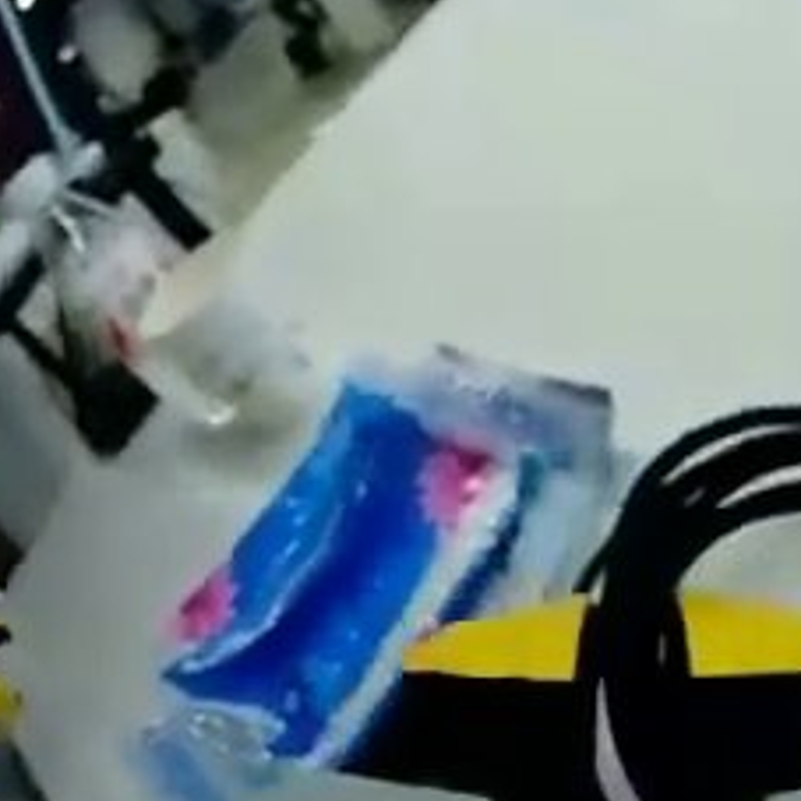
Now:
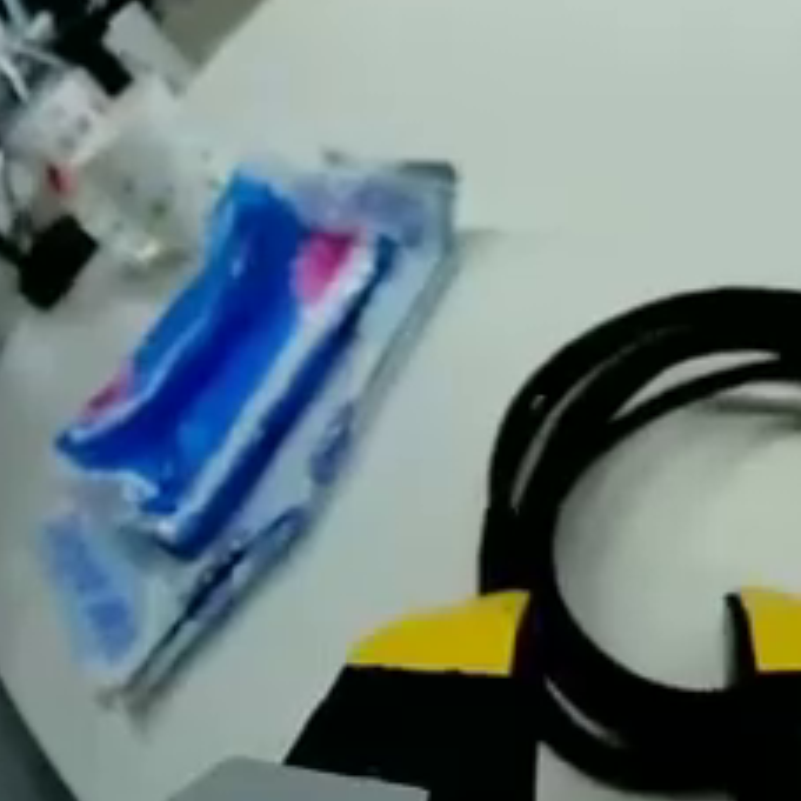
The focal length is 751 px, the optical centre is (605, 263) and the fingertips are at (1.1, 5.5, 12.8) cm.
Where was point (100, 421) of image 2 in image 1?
[209, 646]
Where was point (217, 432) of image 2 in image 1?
[353, 668]
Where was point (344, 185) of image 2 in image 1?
[473, 396]
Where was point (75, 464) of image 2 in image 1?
[183, 691]
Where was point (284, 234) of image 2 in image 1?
[409, 448]
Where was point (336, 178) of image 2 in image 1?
[463, 386]
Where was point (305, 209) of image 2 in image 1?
[431, 422]
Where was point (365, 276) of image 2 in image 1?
[509, 502]
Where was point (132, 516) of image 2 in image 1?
[261, 758]
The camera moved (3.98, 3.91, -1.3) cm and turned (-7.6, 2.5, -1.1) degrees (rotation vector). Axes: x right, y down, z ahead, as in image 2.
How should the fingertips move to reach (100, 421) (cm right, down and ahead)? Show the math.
In image 1: (209, 646)
Lens distortion: too large to triangulate
Estimated depth: about 21.1 cm
Right of the camera: about -17.4 cm
Down from the camera: about 5.5 cm
From the fingertips = (right, down, depth) - fingertips = (-17.4, 5.5, 21.1) - (1.1, 5.5, 12.8) = (-18.5, 0.0, 8.3) cm
Between the fingers? no
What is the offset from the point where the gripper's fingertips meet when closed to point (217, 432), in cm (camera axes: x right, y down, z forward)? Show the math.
In image 1: (353, 668)
Lens distortion: too large to triangulate
Estimated depth: about 21.9 cm
Right of the camera: about -12.8 cm
Down from the camera: about 5.6 cm
From the fingertips = (right, down, depth) - fingertips = (-12.8, 5.6, 21.9) - (1.1, 5.5, 12.8) = (-13.9, 0.1, 9.1) cm
Between the fingers? no
